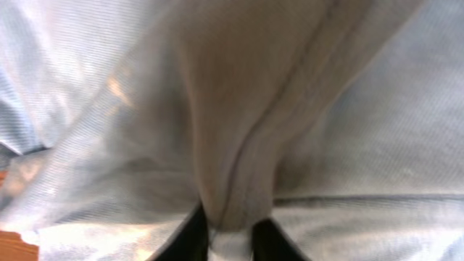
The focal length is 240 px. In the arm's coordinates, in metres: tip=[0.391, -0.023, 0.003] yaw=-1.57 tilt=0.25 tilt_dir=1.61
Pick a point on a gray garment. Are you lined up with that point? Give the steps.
Gray garment: pixel (143, 82)
Where the gripper would land: (230, 214)
Error right in the image ≈ -0.033 m
Error up in the image ≈ 0.050 m
Image right, in the arm's axes = (cos(yaw), sin(yaw)) = (cos(-1.57), sin(-1.57)) = (0.001, -1.000)
Image up, in the arm's axes = (-sin(yaw), cos(yaw)) = (1.000, 0.001)
Move = error right × image right + error up × image up = -0.033 × (0.001, -1.000) + 0.050 × (1.000, 0.001) = (0.050, 0.033) m
Goal = tip + move = (0.391, -0.023) + (0.050, 0.033) = (0.441, 0.010) m
Length of the move = √(0.050² + 0.033²) = 0.060 m
Lined up (within 0.02 m)? 0.060 ≥ 0.02, so no
